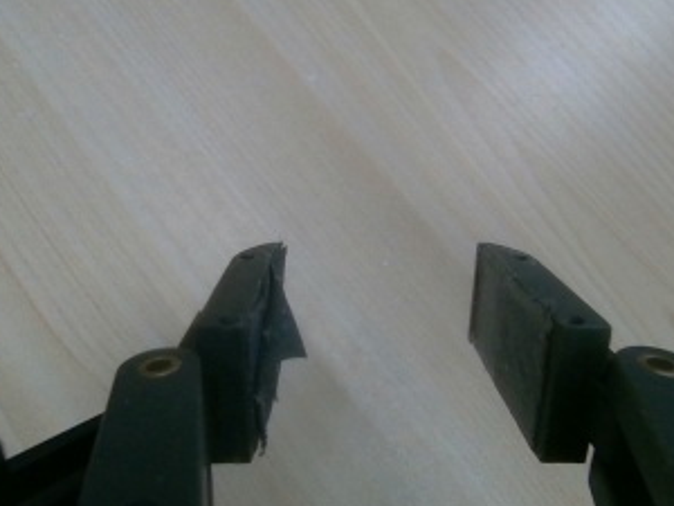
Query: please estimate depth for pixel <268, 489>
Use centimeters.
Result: Approximately 13.7 centimeters
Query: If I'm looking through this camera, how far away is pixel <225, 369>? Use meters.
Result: Approximately 0.073 meters
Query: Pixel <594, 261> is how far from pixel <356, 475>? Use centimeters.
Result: Approximately 11.4 centimeters
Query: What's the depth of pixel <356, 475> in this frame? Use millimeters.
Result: Approximately 144 millimeters
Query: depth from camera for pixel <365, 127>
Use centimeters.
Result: Approximately 17.9 centimeters
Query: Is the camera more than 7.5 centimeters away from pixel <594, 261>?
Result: Yes
